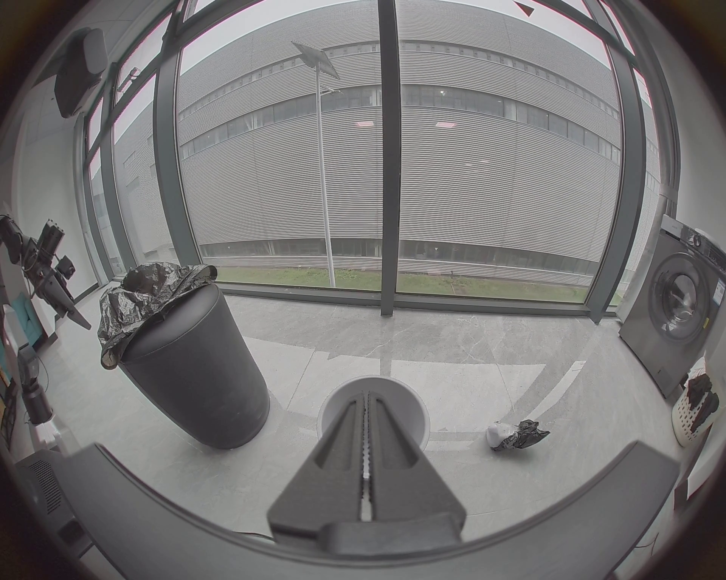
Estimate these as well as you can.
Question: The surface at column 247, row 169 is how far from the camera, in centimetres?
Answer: 85 cm

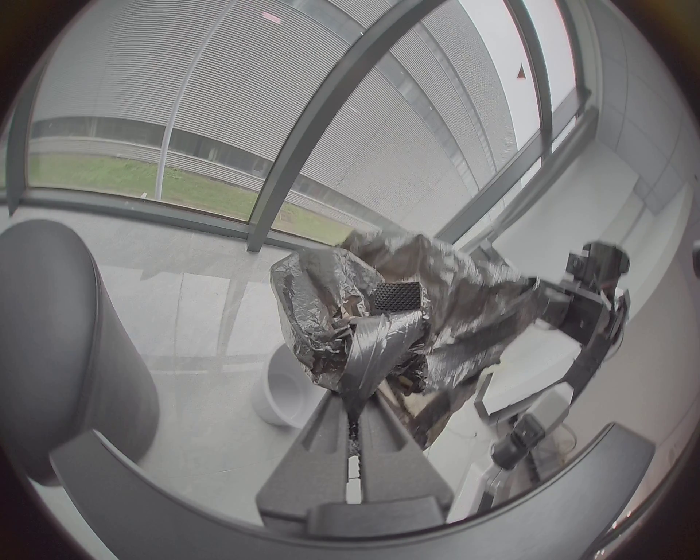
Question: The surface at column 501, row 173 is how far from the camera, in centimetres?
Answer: 108 cm

